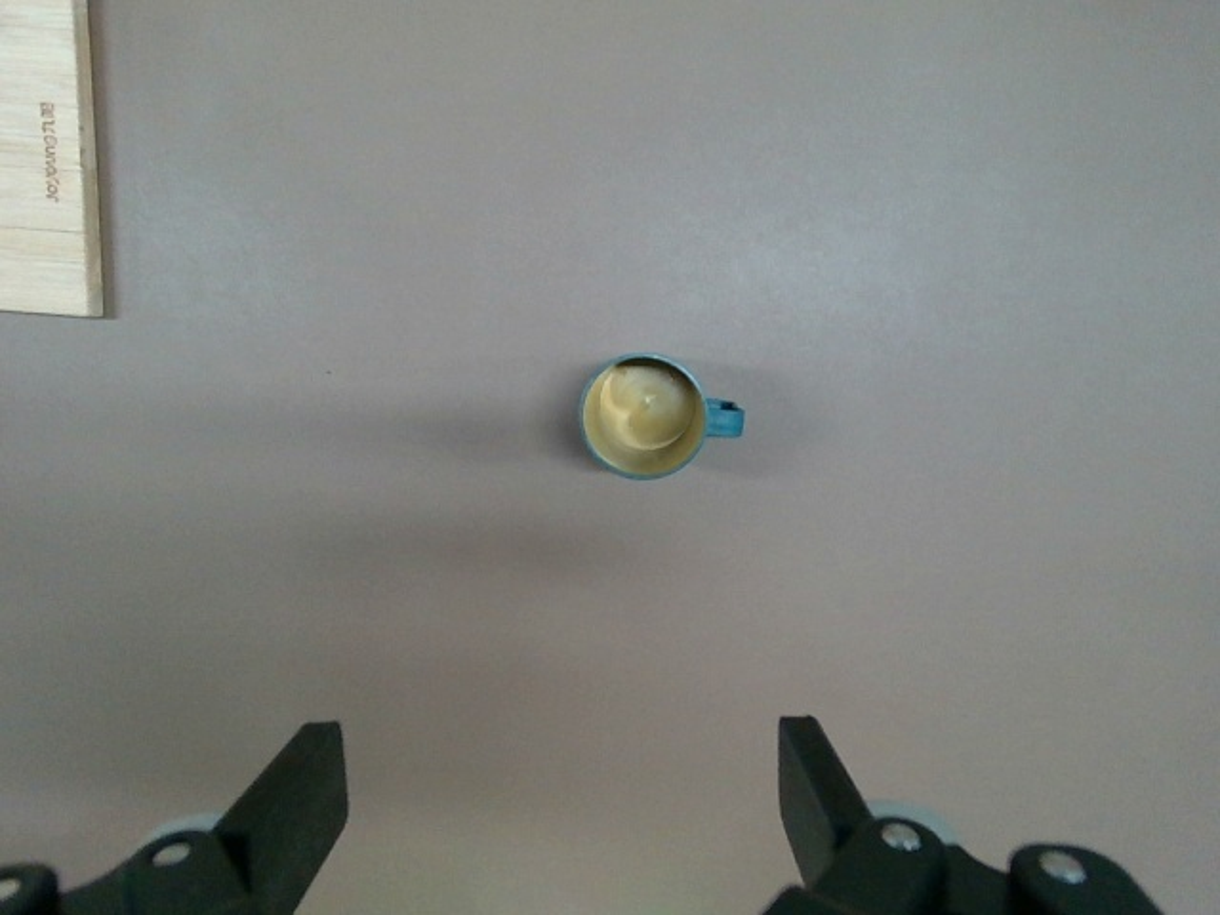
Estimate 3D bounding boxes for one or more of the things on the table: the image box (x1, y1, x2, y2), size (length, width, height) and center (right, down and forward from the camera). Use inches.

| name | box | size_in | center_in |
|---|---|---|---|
| blue mug | [580, 353, 743, 480] | [4.0, 3.6, 2.0] | [1.2, -1.3, 21.2] |

